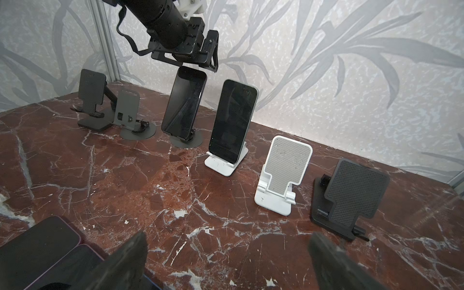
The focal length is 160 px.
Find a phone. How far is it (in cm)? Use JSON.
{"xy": [184, 102], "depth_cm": 36.7}
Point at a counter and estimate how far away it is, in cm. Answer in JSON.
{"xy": [126, 176], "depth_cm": 31.3}
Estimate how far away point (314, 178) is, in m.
0.376
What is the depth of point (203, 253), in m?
0.229
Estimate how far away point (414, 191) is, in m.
0.387
